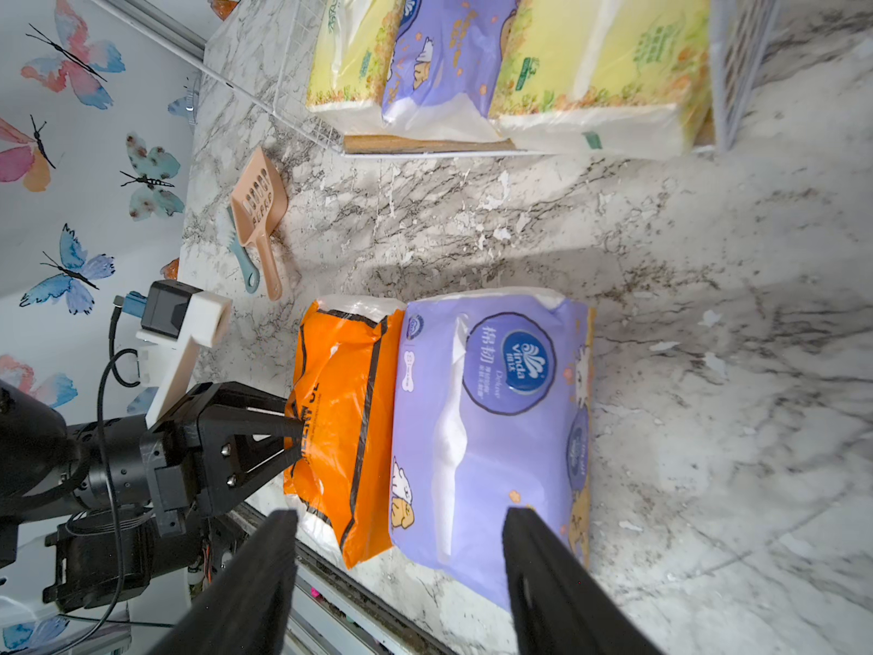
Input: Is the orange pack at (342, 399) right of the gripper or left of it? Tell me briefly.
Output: Looks like left.
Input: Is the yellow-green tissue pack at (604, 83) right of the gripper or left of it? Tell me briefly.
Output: Looks like right.
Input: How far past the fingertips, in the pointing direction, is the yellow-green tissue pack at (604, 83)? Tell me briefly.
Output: About 5.1 inches.
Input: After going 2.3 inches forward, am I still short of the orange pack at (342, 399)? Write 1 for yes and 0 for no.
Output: 1
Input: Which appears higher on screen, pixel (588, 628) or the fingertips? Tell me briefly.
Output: The fingertips are higher in the picture.
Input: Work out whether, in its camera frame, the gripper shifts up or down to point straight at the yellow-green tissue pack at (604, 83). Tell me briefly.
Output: Up, in the camera frame.
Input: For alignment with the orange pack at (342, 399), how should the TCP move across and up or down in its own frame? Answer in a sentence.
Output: Move 1.2 inches left and 1.9 inches down.
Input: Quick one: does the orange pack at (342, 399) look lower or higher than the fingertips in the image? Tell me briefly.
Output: The orange pack at (342, 399) is higher in the image.
